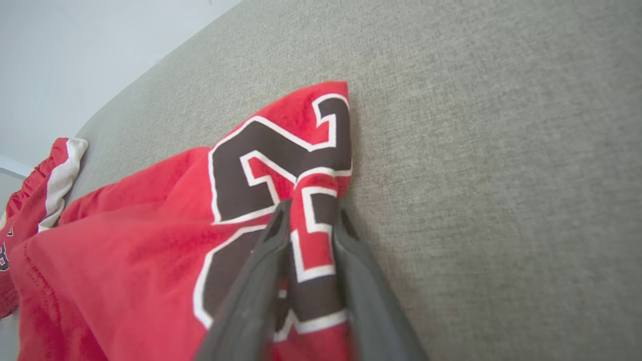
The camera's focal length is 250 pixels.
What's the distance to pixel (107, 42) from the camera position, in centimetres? 48.9 centimetres
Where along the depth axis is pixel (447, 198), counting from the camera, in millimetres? 82 millimetres
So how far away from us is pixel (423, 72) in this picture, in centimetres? 10.4 centimetres
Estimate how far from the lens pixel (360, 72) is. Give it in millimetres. 122 millimetres
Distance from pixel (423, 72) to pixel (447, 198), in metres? 0.058 metres
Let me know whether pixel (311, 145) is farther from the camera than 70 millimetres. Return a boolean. true
